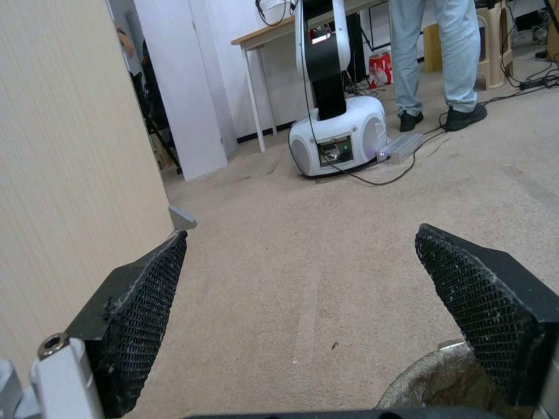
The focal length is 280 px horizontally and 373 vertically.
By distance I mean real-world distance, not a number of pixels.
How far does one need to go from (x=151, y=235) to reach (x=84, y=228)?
0.362 meters

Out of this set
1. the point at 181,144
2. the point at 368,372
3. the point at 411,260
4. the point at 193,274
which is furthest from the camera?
the point at 181,144

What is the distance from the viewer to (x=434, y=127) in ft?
5.552

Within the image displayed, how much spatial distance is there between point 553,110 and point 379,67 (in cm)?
213.1

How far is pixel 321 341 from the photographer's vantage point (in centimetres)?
70.3

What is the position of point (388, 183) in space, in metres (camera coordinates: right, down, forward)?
(0.498, -0.096, 1.289)

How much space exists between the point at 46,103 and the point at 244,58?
5.532ft

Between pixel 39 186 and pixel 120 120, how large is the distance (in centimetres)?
42.6

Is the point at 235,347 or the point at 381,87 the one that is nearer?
the point at 235,347

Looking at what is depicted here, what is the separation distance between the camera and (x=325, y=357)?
26.24 inches

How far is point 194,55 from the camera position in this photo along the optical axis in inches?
90.29

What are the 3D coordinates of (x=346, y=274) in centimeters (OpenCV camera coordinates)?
(21.0, 14.7, 87.6)

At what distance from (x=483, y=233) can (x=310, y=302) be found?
54.6 centimetres

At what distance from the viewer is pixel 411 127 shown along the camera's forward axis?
179.3 cm

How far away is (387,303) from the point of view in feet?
2.420

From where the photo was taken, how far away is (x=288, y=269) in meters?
0.991

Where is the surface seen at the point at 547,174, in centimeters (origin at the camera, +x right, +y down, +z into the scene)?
(94.1, -9.6, 98.0)

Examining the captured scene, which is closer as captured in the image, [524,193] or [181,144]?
[524,193]

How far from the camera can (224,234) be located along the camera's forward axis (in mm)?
1384

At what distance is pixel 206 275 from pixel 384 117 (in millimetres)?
1120

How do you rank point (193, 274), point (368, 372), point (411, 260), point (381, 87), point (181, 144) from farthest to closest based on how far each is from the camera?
1. point (381, 87)
2. point (181, 144)
3. point (193, 274)
4. point (411, 260)
5. point (368, 372)

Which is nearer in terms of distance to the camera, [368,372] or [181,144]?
[368,372]

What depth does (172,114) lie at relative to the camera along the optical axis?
7.796ft
